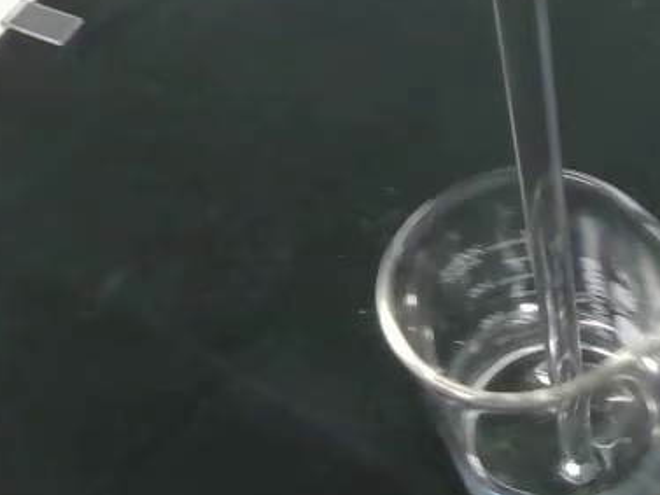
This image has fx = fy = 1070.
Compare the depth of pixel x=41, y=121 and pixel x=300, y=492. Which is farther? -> Pixel x=41, y=121, I'd say.
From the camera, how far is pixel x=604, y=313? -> Close to 12.2 in.
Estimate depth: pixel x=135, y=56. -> The depth is 19.7 in.
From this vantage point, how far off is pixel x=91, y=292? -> About 16.7 in.
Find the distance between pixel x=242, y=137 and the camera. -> 17.8 in, roughly.
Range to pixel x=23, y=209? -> The depth is 18.2 in.
